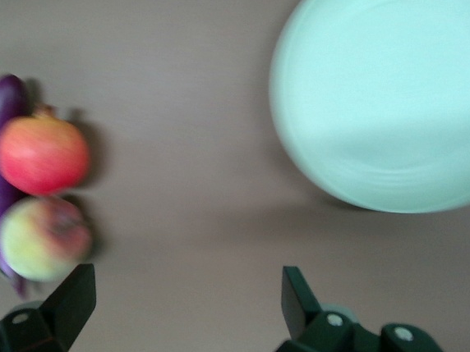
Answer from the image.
the round red pomegranate at 41,150 grip opening (metres): 0.08
